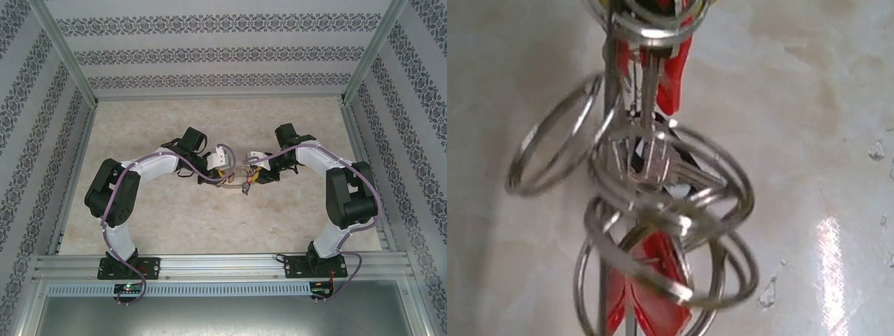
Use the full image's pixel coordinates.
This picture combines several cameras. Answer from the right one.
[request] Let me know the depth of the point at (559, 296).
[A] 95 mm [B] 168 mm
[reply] [B]
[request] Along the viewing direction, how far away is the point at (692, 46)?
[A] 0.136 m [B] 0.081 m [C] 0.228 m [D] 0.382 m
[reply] [C]
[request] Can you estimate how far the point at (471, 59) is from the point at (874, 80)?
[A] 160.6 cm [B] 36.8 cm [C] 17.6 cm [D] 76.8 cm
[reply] [C]
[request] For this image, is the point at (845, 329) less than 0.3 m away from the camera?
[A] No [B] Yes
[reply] [B]
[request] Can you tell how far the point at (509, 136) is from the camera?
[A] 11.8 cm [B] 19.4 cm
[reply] [B]
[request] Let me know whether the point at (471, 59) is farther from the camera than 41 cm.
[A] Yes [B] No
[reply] [B]
